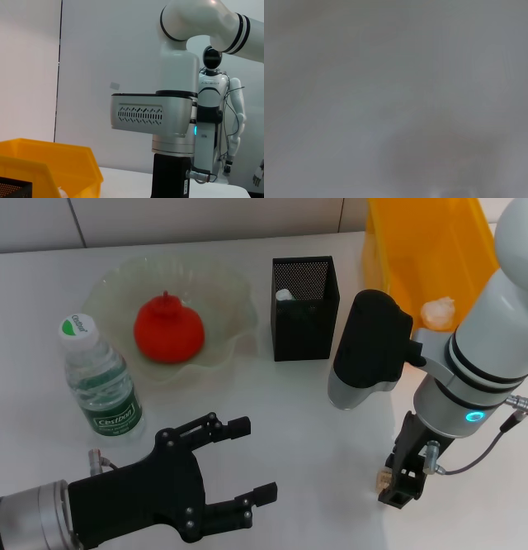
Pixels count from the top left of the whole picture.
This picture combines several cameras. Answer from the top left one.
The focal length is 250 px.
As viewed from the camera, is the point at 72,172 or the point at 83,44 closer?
the point at 72,172

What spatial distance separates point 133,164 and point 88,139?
0.170 metres

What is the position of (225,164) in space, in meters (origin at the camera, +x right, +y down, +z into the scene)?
(0.848, 0.570, 2.228)

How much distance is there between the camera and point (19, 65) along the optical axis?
67.1 cm

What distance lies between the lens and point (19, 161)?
40.8 centimetres

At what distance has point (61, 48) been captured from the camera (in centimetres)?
84.3

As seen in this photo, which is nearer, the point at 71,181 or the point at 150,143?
the point at 71,181

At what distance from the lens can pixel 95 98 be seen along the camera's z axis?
81.8 centimetres

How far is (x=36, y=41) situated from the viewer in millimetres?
734

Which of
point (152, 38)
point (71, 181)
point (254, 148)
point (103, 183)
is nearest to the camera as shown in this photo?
point (71, 181)

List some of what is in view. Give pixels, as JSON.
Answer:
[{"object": "trash can", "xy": [50, 165]}]

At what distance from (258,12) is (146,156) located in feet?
7.598

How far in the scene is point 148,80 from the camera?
78.1cm

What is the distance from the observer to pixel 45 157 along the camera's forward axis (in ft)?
1.782

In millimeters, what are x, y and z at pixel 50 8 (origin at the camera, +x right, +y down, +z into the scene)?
(-243, -284, 788)

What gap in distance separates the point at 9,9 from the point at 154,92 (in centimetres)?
45.0

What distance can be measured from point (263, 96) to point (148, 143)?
2093 millimetres

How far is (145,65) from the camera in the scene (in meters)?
0.782
